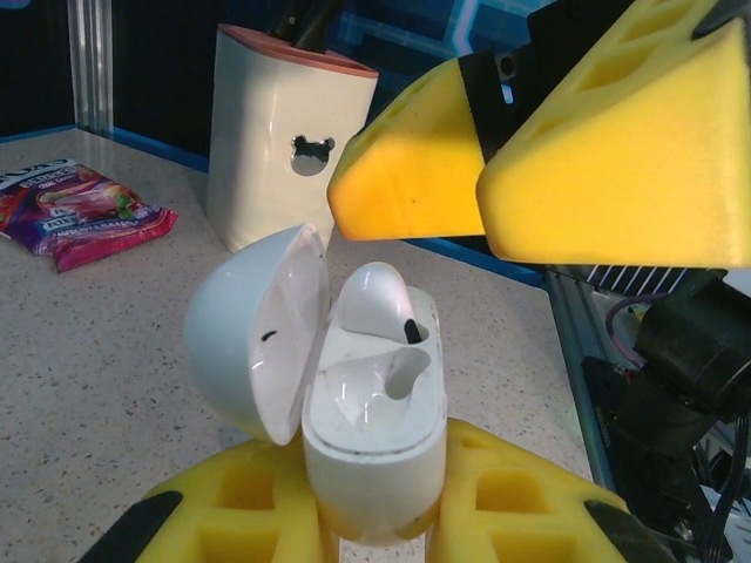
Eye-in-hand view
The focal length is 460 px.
(1) In standard image pixel coordinates, would the check x(the lid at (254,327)) < x(the snack packet at (63,210)) pass?
A: yes
B: no
Solution: B
(2) To drag the snack packet at (63,210) toward the middle of the image, which side of it do you hold, left or right?
A: left
B: right
Solution: B
(3) Moving the center of a region of interest from the white earbud at (377,307) over to the lid, is the horizontal move to the left or right?
A: left
B: right
Solution: A
(4) Were the two exactly the same model, which would appear tinier in this gripper's view, the snack packet at (63,210) or the lid?
A: the snack packet
B: the lid
Solution: A
(5) Would `dist(the lid) < dist(the snack packet at (63,210))` evaluate to true, with dist measured from the camera?
A: no
B: yes
Solution: B
